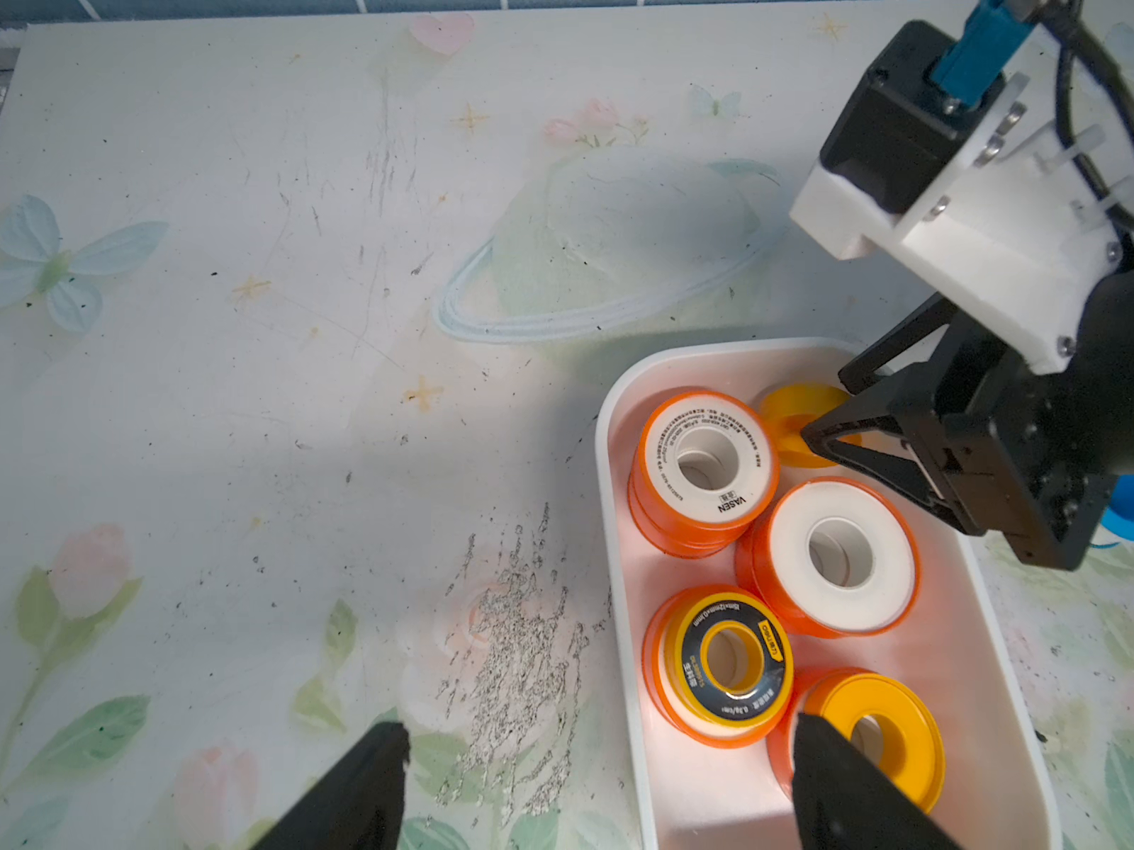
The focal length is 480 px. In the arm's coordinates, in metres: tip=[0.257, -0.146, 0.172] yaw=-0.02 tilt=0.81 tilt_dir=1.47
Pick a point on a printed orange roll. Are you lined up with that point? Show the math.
Printed orange roll: pixel (714, 650)
Spot straight below the gripper: (570, 666)
Offset right in the image ≈ 0.068 m
Offset up in the image ≈ 0.008 m
Image right, in the arm's axes = (cos(yaw), sin(yaw)) = (cos(-0.02), sin(-0.02)) = (1.000, -0.020)
Image up, in the arm's axes = (-sin(yaw), cos(yaw)) = (0.020, 1.000)
Move = offset right · image right + offset up · image up = 0.068 · (1.000, -0.020) + 0.008 · (0.020, 1.000) = (0.068, 0.007) m
New position = tip + move = (0.257, -0.146) + (0.068, 0.007) = (0.325, -0.139) m
Length of the move = √(0.068² + 0.007²) = 0.068 m
Lined up (within 0.02 m)? 0.068 ≥ 0.02, so no
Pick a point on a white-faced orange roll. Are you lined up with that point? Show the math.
White-faced orange roll: pixel (704, 465)
Spot straight below the gripper: (570, 666)
Offset right in the image ≈ 0.070 m
Offset up in the image ≈ 0.094 m
Image right, in the arm's axes = (cos(yaw), sin(yaw)) = (cos(-0.02), sin(-0.02)) = (1.000, -0.020)
Image up, in the arm's axes = (-sin(yaw), cos(yaw)) = (0.020, 1.000)
Move = offset right · image right + offset up · image up = 0.070 · (1.000, -0.020) + 0.094 · (0.020, 1.000) = (0.072, 0.093) m
New position = tip + move = (0.257, -0.146) + (0.072, 0.093) = (0.329, -0.053) m
Length of the move = √(0.072² + 0.093²) = 0.118 m
Lined up (within 0.02 m)? 0.118 ≥ 0.02, so no
